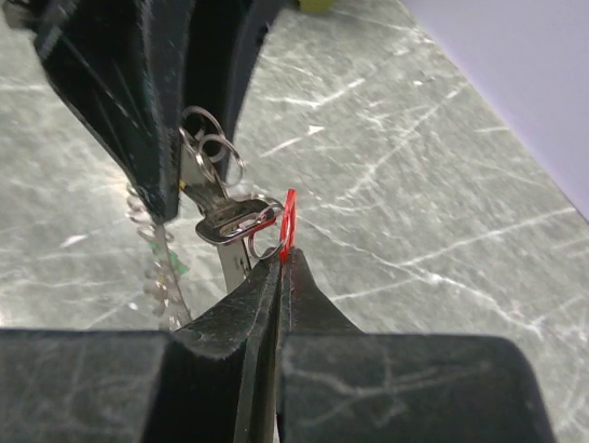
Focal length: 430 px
direct distance the spot at pixel (x=114, y=112)–the spot at pixel (x=209, y=153) (centimeters)	4.1
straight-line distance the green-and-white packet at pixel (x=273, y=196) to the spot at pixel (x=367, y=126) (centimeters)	Not found
the key at pixel (x=231, y=223) compared to the spot at pixel (x=87, y=184), nearer	key at pixel (x=231, y=223)
